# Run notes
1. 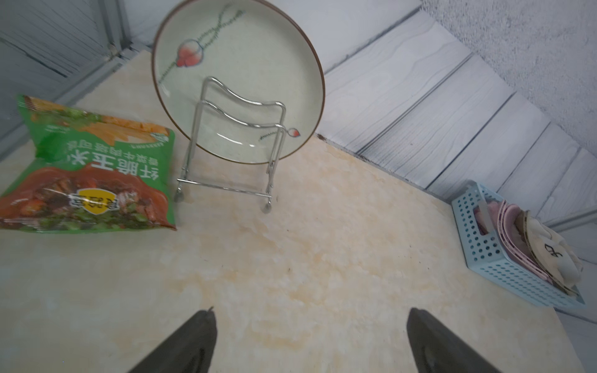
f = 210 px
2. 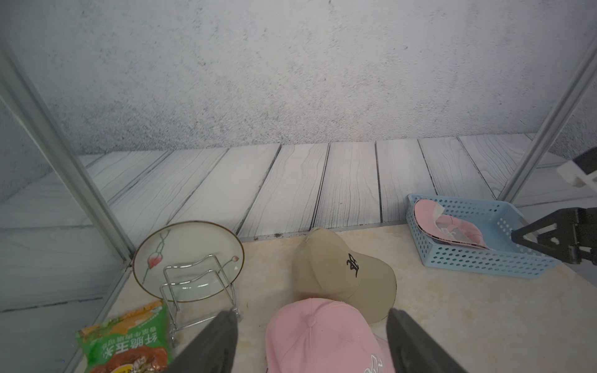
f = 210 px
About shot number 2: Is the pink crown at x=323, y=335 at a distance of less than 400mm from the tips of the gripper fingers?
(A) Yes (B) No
A
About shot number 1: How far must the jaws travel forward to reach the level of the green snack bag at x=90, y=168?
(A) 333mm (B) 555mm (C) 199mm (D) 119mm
D
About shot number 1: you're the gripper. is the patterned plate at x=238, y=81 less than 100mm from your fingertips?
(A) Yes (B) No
B
